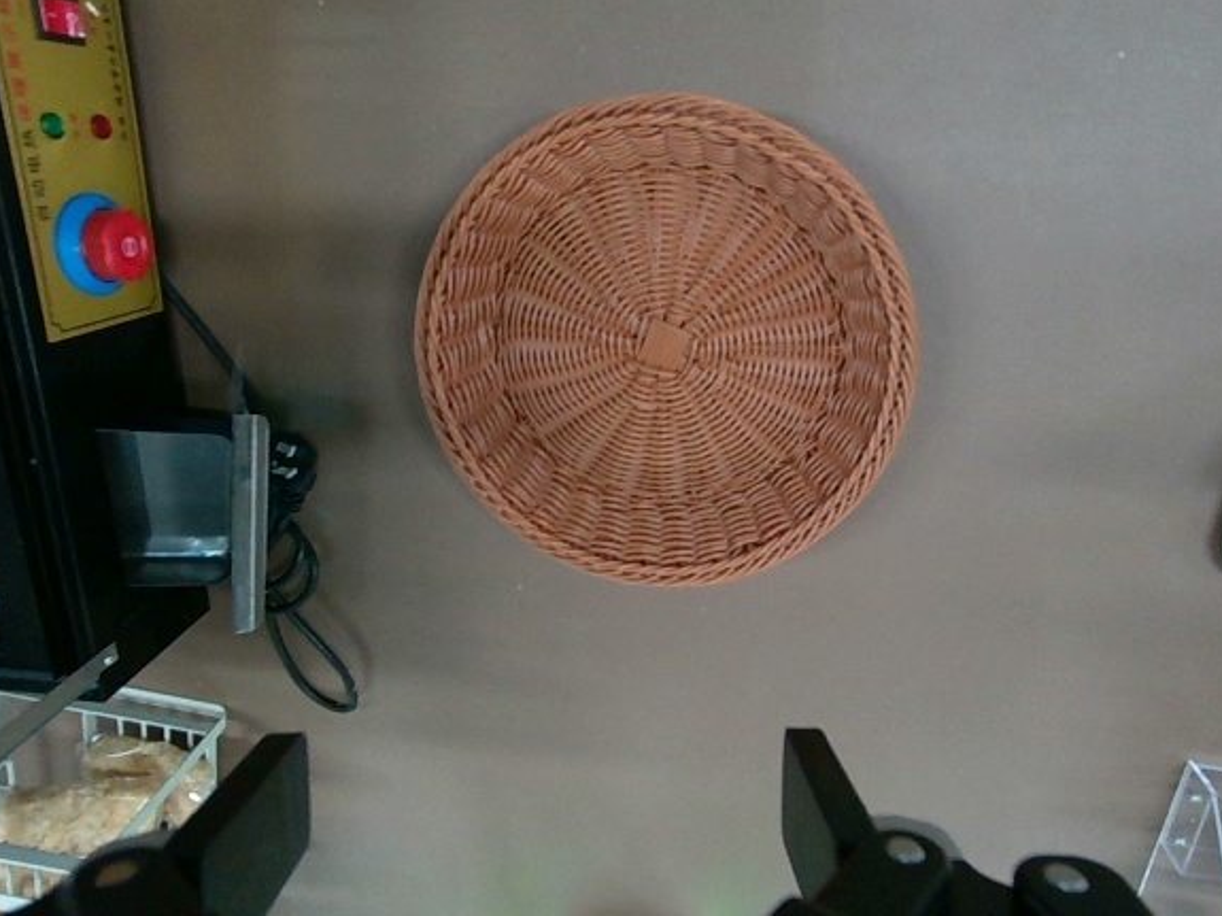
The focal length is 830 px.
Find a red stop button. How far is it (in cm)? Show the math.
Location: (115, 245)
Endpoints: (117, 209), (117, 281)
Apparent size = 281 - 209 = 72 px
Real size: about 4.2 cm
Depth = focal length * real size / apparent size = 830 * 4.2 / 72 = 48.4 cm
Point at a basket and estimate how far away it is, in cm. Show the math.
Location: (668, 311)
Endpoints: (415, 340), (914, 340)
Apparent size = 914 - 415 = 499 px
Real size: about 29.1 cm
Depth = focal length * real size / apparent size = 830 * 29.1 / 499 = 48.4 cm
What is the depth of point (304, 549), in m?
0.60
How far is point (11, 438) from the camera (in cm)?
44.4
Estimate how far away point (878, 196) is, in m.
0.49
